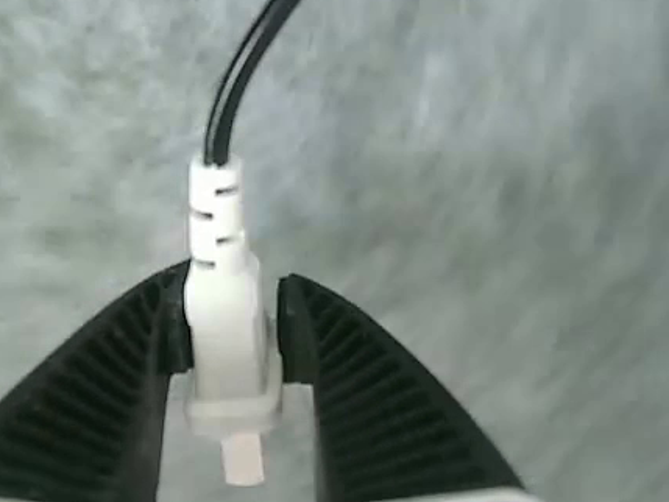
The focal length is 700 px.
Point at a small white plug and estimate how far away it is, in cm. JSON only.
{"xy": [233, 403], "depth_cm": 12.1}
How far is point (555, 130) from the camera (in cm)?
13.5
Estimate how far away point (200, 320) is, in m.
0.114
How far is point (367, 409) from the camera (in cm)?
9.4
